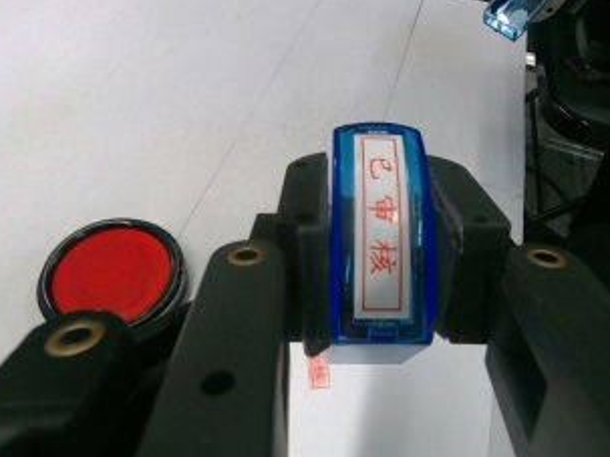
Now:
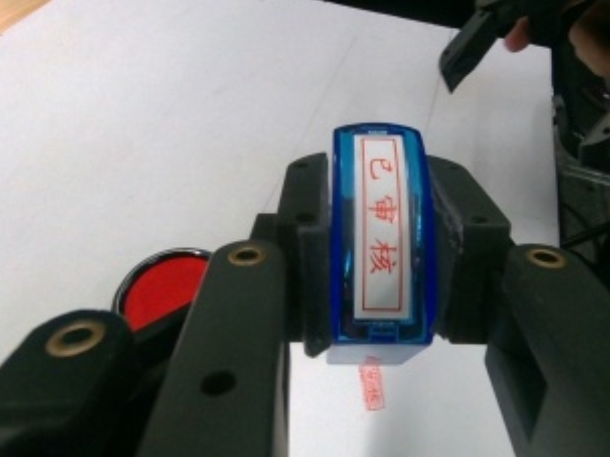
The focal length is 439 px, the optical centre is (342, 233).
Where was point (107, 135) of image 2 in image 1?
[44, 96]
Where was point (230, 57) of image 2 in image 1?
[184, 13]
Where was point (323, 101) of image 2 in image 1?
[282, 63]
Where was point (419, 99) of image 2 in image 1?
[386, 63]
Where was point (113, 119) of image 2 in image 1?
[52, 79]
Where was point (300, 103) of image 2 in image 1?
[258, 65]
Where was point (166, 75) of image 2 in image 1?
[112, 32]
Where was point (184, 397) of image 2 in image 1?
on the gripper
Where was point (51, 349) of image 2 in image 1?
on the gripper
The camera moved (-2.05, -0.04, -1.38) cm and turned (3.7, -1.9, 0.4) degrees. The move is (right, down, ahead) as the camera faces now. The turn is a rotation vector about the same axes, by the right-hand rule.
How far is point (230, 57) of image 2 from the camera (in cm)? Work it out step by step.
Same point in image 1: (184, 13)
Lens distortion: small
With the camera's turn undone = (184, 13) rotated by (-3.7, 1.9, -0.4) degrees = (203, 51)
Shift in x = 203 - 230 = -27 px
Pixels from centre = 203 - 342 = -139 px
Depth = (focal length · move right - pixels from centre · move ahead) / shift = (439 · (-2.05) - (-139) · (-1.38)) / (-27) = (-899.95 - 191.82) / (-27) = -1091.77 / (-27) = 40.4 cm
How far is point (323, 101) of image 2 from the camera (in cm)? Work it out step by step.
Same point in image 1: (282, 63)
Lens distortion: small
With the camera's turn undone = (282, 63) rotated by (-3.7, 1.9, -0.4) degrees = (297, 96)
Shift in x = 297 - 323 = -26 px
Pixels from centre = 297 - 342 = -45 px
Depth = (focal length · move right - pixels from centre · move ahead) / shift = (439 · (-2.05) - (-45) · (-1.38)) / (-26) = (-899.95 - 62.1) / (-26) = -962.05 / (-26) = 37.0 cm
